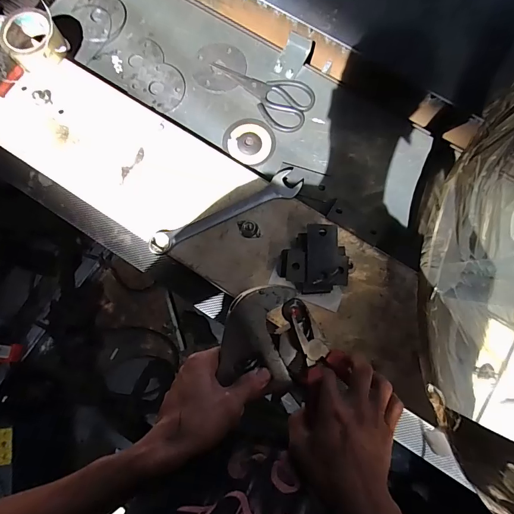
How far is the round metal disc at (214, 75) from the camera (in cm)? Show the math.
Edges: (194, 67), (247, 67)
Physical size parallel to the image plane ≈ 10.6 cm
Size in the image = 247 - 194 = 53 px
Focal length ≈ 360 px
Distance from the camera = focal length · physical size / size in the image = 360 · 10.6 / 53 = 72.0 cm
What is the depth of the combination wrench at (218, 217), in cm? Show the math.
Edges: (153, 254), (302, 179)
Physical size parallel to the image plane ≈ 29.6 cm
Size in the image = √((302 - 153)² + (254 - 179)²) = 167 px
Distance from the camera = focal length · physical size / size in the image = 360 · 29.6 / 167 = 63.8 cm
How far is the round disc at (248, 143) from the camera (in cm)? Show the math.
Edges: (222, 143), (275, 143)
Physical size parallel to the image plane ≈ 10.2 cm
Size in the image = 275 - 222 = 53 px
Distance from the camera = focal length · physical size / size in the image = 360 · 10.2 / 53 = 69.3 cm
